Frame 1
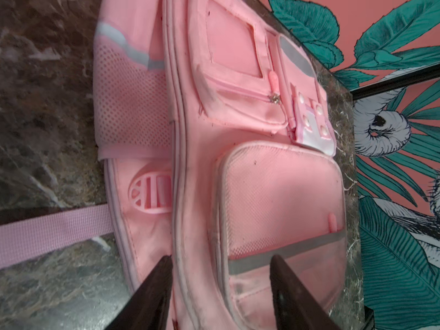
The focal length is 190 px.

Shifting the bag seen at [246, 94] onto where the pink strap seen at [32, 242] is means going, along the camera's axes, 17 cm to the left, 12 cm down and 5 cm back.
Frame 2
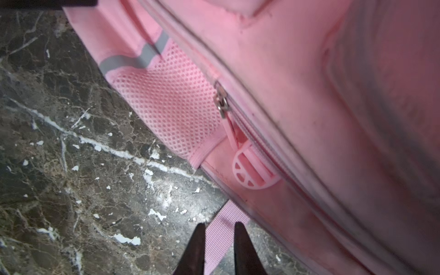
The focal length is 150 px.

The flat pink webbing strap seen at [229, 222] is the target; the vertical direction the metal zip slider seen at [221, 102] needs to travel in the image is down.
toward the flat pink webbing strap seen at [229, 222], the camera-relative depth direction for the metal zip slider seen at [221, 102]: farther
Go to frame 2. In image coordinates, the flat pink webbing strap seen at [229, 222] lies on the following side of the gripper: right.
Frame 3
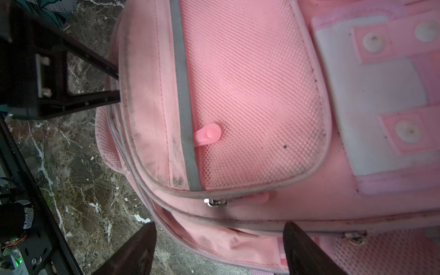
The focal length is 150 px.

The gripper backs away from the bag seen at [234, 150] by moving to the left.
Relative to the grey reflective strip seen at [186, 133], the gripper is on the right.
